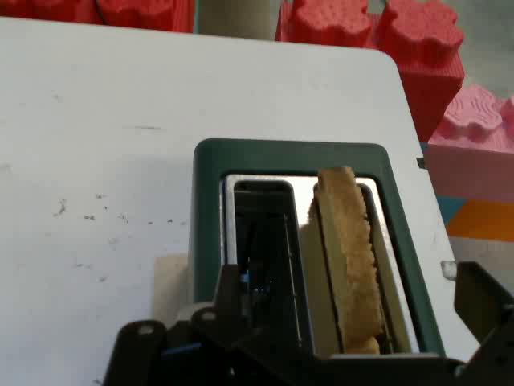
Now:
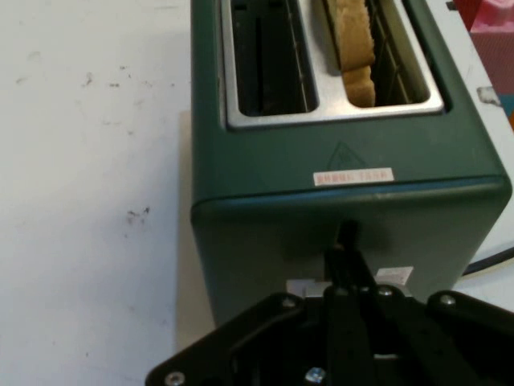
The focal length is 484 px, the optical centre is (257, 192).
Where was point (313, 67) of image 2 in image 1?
[315, 349]
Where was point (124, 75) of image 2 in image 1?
[101, 206]
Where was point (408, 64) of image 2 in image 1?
[402, 348]
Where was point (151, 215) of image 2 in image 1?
out of view
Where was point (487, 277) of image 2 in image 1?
out of view
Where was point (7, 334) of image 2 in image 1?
out of view
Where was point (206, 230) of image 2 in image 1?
out of view
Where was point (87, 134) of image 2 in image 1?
[56, 276]
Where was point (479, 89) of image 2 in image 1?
[442, 263]
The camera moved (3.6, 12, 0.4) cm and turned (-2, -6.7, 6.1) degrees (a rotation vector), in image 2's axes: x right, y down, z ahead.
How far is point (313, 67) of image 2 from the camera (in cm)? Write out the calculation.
In image 1: (315, 349)
Lens distortion: small
With the camera's turn undone = (315, 349) rotated by (2, 6.7, -6.1) degrees = (388, 324)
Shift in y = 324 − 67 = 257 px
Pixels from centre = 324 − 192 = 132 px
Depth = (focal length × move down − pixels from centre × move ahead) ÷ shift = (484 × 12 − 132 × 0.4) ÷ 257 = (5808 − 52.8) ÷ 257 = 5755.2 ÷ 257 = 22.4 cm
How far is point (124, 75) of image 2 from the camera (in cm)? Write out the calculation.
In image 1: (101, 206)
Lens distortion: small
With the camera's turn undone = (101, 206) rotated by (2, 6.7, -6.1) degrees = (163, 202)
Shift in y = 202 − 75 = 127 px
Pixels from centre = 202 − 192 = 10 px
Depth = (focal length × move down − pixels from centre × move ahead) ÷ shift = (484 × 12 − 10 × 0.4) ÷ 127 = (5808 − 4) ÷ 127 = 5804 ÷ 127 = 45.7 cm
